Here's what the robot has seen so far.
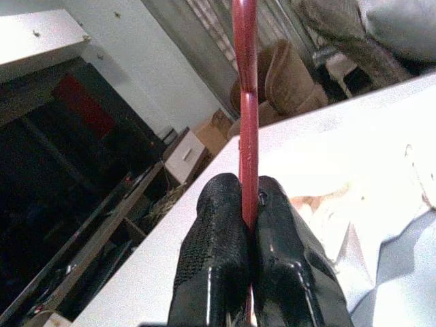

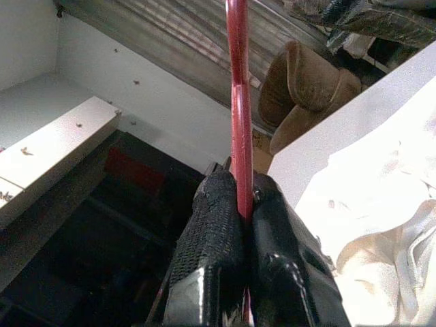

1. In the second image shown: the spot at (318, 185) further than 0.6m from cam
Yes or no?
no
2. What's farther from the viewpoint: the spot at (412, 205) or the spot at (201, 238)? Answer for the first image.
the spot at (412, 205)
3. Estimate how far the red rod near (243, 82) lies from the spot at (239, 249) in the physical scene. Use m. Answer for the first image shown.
0.039m
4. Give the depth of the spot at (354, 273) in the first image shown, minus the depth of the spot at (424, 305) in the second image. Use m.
0.033m
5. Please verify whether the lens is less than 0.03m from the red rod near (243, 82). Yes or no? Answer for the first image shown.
no
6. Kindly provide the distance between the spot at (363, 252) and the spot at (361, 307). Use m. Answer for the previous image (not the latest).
0.037m
